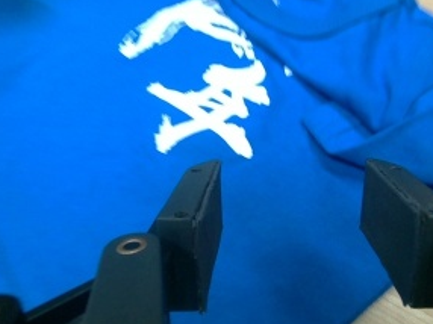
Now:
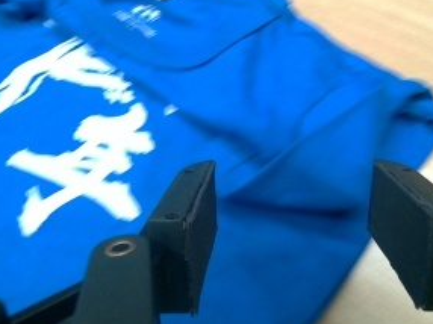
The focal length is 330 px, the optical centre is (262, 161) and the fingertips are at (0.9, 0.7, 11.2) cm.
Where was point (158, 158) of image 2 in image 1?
[274, 110]
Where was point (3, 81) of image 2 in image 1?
[146, 20]
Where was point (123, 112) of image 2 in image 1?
[243, 66]
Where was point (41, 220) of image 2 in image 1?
[174, 141]
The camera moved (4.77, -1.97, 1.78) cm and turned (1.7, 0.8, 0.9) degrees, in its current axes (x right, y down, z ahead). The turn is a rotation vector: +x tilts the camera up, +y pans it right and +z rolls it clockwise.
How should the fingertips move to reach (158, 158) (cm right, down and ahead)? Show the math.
Match in image 1: (274, 110)
Lens distortion: small
Corrected for the turn = (274, 110) rotated by (-1.7, -0.8, -0.9) degrees = (269, 120)
Parallax in x = 269 − 158 = 111 px
Pixels from centre = 269 − 262 = 7 px
Depth = (focal length × move right − pixels from centre × move ahead) ÷ parallax = (330 × 4.77 − 7 × 1.78) ÷ 111 = (1574.1 − 12.46) ÷ 111 = 1561.64 ÷ 111 = 14.1 cm
Right of the camera = (x − centre x) × depth ÷ focal length = (158 − 262) × 14.1 ÷ 330 = -4.4 cm
Down from the camera = (y − centre y) × depth ÷ focal length = (158 − 161) × 14.1 ÷ 330 = -0.1 cm
From the fingertips = (right, down, depth) − fingertips = (-4.4, -0.1, 14.1) − (0.9, 0.7, 11.2) = (-5.3, -0.8, 2.9) cm
If I closed now, would that point be between the fingertips? no
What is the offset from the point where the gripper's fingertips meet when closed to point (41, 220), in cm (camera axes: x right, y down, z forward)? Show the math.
Match in image 1: (174, 141)
Lens distortion: small
Corrected for the turn = (174, 141) rotated by (-1.7, -0.8, -0.9) degrees = (169, 152)
Parallax in x = 169 − 41 = 128 px
Pixels from centre = 169 − 262 = -93 px
Depth = (focal length × move right − pixels from centre × move ahead) ÷ parallax = (330 × 4.77 − (-93) × 1.78) ÷ 128 = (1574.1 − (-165.54)) ÷ 128 = 1739.64 ÷ 128 = 13.6 cm
Right of the camera = (x − centre x) × depth ÷ focal length = (41 − 262) × 13.6 ÷ 330 = -9.1 cm
Down from the camera = (y − centre y) × depth ÷ focal length = (220 − 161) × 13.6 ÷ 330 = 2.4 cm
From the fingertips = (right, down, depth) − fingertips = (-9.1, 2.4, 13.6) − (0.9, 0.7, 11.2) = (-10.0, 1.7, 2.4) cm
If I closed now, would that point be between the fingertips? no
